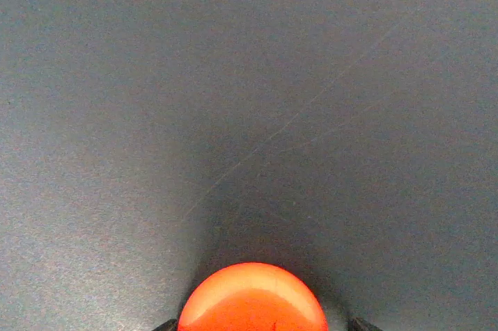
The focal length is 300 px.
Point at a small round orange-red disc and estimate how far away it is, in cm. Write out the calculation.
Location: (251, 299)
Edge pixels: (189, 298), (315, 298)
Apparent size = 315 - 189 = 126 px
Physical size ≈ 3.9 cm
Distance = focal length × physical size / apparent size = 300 × 3.9 / 126 = 9.3 cm
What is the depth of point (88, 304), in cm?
10.8
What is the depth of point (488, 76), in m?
0.112
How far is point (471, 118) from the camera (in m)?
0.112
